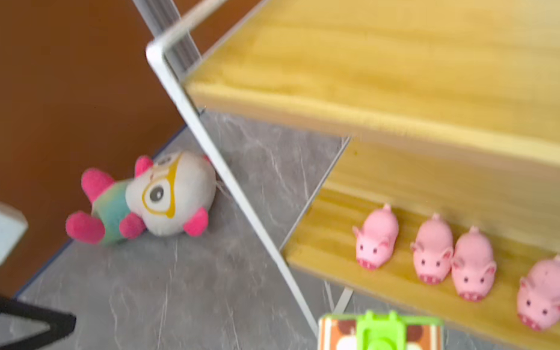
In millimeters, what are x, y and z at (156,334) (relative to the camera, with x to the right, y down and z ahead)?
(-143, 184, 565)

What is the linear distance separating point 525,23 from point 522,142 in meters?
0.09

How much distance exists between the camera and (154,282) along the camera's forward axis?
620mm

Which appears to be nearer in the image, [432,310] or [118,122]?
[432,310]

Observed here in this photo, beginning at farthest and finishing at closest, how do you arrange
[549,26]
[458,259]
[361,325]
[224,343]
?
[224,343], [458,259], [549,26], [361,325]

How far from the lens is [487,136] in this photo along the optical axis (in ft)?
0.50

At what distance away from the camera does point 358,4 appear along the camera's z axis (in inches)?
10.21

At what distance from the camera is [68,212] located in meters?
0.77

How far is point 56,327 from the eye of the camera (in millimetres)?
382

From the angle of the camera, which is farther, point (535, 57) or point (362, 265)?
point (362, 265)

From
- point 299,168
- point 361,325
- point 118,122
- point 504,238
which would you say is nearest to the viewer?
point 361,325

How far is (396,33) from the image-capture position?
0.734 feet

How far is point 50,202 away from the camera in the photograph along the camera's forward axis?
29.58 inches

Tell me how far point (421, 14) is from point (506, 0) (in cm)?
5.1

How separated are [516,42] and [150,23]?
0.72 meters

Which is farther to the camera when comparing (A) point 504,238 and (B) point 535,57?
(A) point 504,238

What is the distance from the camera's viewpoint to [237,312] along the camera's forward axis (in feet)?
1.78

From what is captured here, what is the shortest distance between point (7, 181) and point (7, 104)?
0.10 metres

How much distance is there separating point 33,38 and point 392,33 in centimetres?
61.6

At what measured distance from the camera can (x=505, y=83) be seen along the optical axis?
16.9 cm

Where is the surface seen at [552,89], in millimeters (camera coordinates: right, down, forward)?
(121, -36, 157)

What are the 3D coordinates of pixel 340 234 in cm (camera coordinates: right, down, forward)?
(5.6, 4.9, 35.9)

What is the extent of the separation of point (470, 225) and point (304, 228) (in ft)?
0.49
